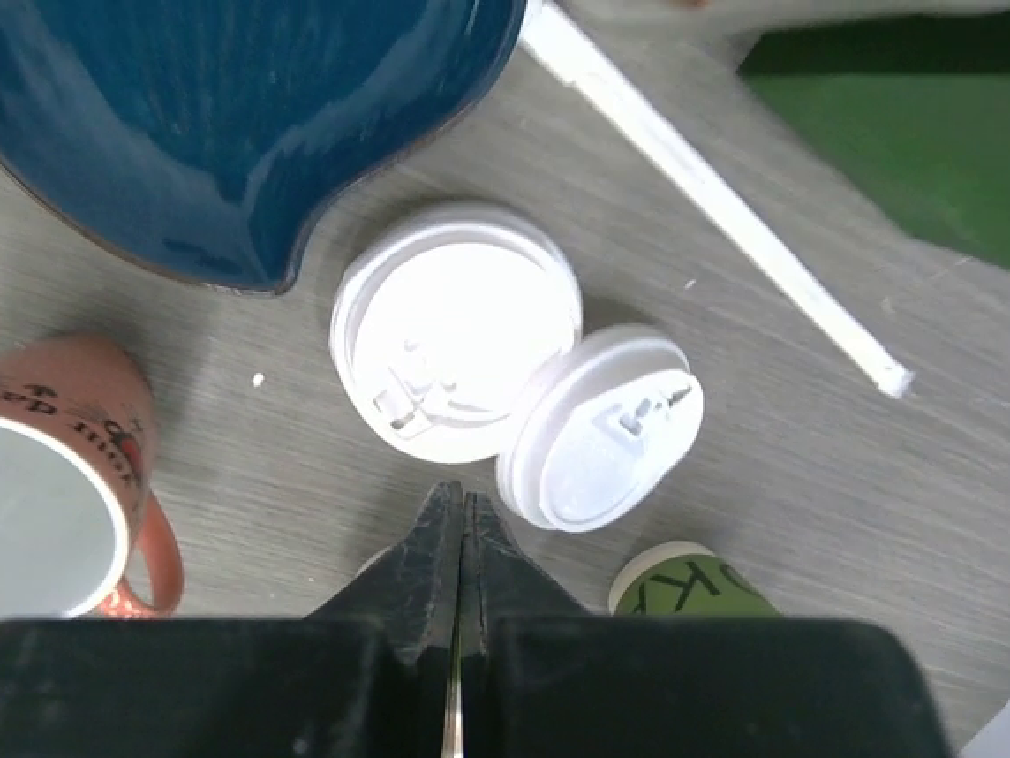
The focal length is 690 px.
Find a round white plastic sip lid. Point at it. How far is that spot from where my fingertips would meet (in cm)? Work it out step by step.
Where the fingertips would meet: at (461, 506), depth ≈ 14.9 cm
Round white plastic sip lid: at (454, 310), depth ≈ 23.2 cm
Ahead = object depth − fingertip depth = 23.2 − 14.9 = 8.3 cm
Right of the fingertips ≈ -0.4 cm
Down from the fingertips ≈ -5.6 cm
Total distance = √(ahead² + right² + down²) = √(8.3² + (-0.4)² + (-5.6)²) = 10.0 cm
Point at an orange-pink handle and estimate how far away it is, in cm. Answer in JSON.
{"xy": [159, 548], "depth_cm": 24.1}
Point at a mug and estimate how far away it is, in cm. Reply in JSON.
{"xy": [34, 440], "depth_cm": 16.6}
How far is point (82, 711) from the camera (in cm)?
3.1
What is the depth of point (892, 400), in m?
0.32
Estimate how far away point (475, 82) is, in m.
0.20
